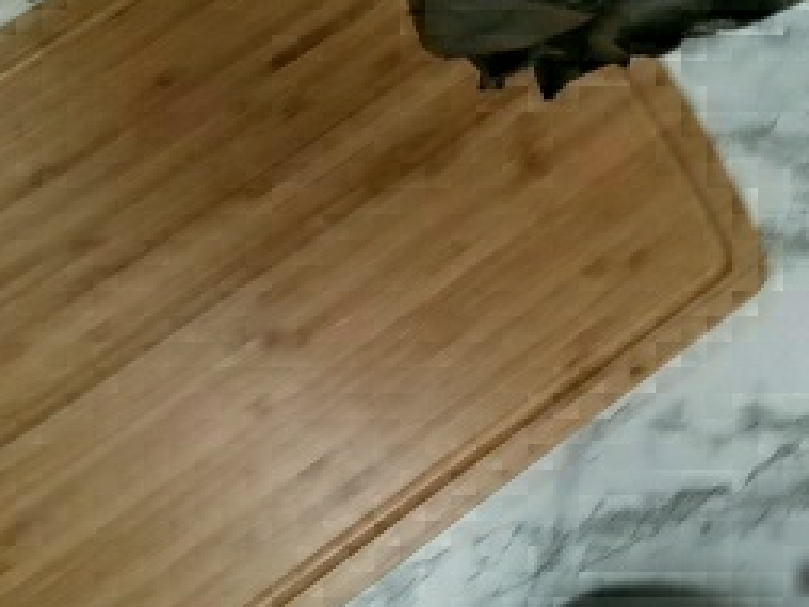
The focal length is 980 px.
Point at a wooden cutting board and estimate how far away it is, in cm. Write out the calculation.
Location: (196, 289)
Edge pixels: (44, 7), (391, 563)
Apparent size = sqrt((391 - 44)**2 + (563 - 7)**2) = 655 px
Physical size ~ 29.2 cm
Depth = focal length * physical size / apparent size = 980 * 29.2 / 655 = 43.7 cm
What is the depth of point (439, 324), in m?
0.43
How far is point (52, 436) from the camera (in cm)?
41.8
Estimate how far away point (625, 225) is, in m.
0.45
